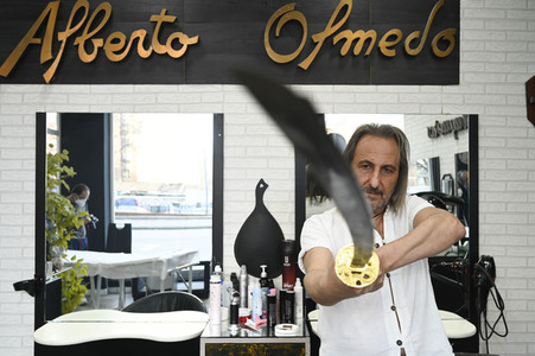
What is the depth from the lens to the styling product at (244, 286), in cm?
225.1
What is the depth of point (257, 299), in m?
1.829
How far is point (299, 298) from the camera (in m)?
2.229
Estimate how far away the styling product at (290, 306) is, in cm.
217.5
